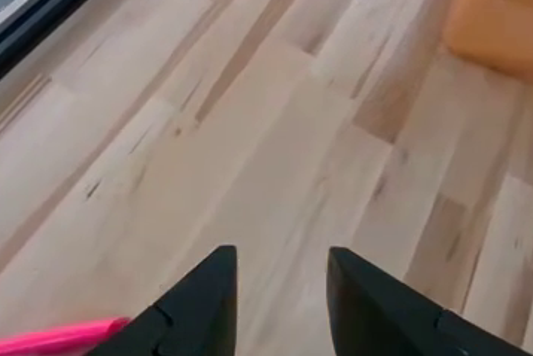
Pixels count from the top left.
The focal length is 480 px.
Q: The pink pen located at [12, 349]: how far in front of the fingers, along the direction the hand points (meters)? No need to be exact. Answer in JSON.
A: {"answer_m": 0.12}
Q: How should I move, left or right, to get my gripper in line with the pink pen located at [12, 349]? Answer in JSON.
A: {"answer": "left"}
